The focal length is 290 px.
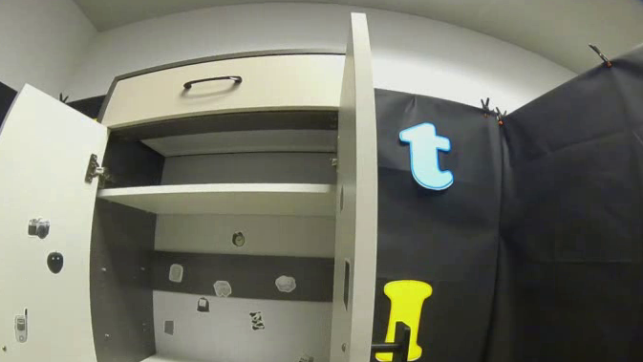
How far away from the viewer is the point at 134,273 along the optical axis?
0.51 m

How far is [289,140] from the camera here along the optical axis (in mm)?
572

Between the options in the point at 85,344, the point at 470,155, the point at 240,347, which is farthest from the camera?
the point at 470,155

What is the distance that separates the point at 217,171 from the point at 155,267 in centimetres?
30.3

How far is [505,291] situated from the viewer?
2.261ft

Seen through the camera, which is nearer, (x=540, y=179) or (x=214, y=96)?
(x=214, y=96)

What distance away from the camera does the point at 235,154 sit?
2.135 ft

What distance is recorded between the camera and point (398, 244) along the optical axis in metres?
0.78

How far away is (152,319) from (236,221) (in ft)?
1.15

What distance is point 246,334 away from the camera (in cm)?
55.3

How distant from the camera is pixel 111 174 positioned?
467 millimetres

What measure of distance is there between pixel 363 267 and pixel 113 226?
534mm

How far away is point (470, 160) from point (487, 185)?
10.5 centimetres

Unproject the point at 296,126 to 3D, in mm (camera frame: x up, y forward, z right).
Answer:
(111, 495, -41)

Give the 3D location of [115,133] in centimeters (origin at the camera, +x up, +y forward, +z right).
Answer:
(15.2, 45.7, -39.9)

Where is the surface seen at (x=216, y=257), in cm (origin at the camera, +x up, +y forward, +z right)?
(-18.5, 60.1, -23.8)

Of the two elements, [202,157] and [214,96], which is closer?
[214,96]

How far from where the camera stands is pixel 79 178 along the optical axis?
15.11 inches

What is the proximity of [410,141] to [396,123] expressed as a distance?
0.08 m

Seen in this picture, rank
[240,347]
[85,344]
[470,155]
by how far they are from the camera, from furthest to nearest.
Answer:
[470,155], [240,347], [85,344]

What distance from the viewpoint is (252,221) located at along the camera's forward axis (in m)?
0.63

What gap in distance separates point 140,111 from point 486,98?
1090 millimetres

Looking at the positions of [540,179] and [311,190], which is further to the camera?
[540,179]
